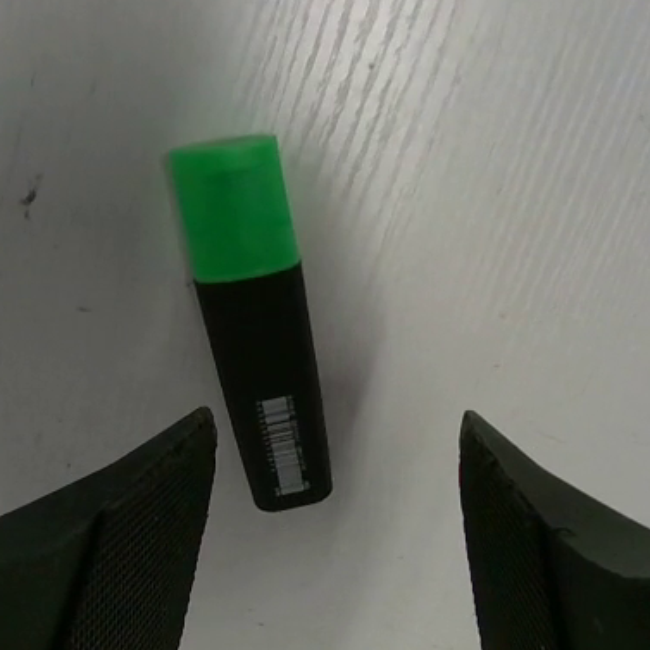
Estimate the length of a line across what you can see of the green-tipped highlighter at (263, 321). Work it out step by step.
True size ≈ 2.6 cm
Edges: (208, 333), (308, 313)
Size in the image = √((308 - 208)² + (333 - 313)²) = 102 px
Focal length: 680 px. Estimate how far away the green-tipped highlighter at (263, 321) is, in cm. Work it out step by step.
Distance = focal length · true size / size in the image = 680 · 2.6 / 102 = 17.3 cm
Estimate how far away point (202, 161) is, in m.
0.156
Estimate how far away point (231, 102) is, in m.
0.166
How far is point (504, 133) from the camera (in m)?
0.181
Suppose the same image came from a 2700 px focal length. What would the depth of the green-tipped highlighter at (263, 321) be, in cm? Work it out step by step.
Distance = focal length · true size / size in the image = 2700 · 2.6 / 102 = 68.8 cm
